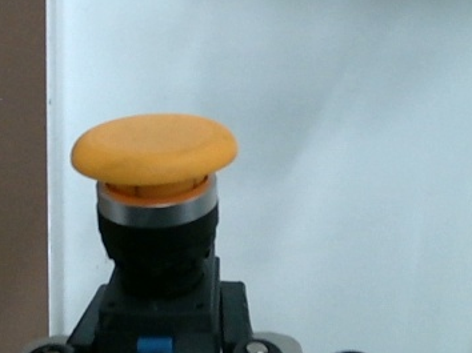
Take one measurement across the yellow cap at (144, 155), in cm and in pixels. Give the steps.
Physical size: about 3.9 cm
Endpoints: (71, 155), (235, 155)
Size in the image = 235 - 71 = 164 px
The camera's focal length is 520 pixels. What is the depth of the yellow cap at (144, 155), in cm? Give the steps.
Distance = focal length * physical size / size in the image = 520 * 3.9 / 164 = 12.4 cm
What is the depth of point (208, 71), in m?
0.222
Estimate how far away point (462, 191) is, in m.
0.238
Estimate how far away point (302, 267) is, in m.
0.250
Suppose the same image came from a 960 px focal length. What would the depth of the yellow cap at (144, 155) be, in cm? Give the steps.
Distance = focal length * physical size / size in the image = 960 * 3.9 / 164 = 22.8 cm
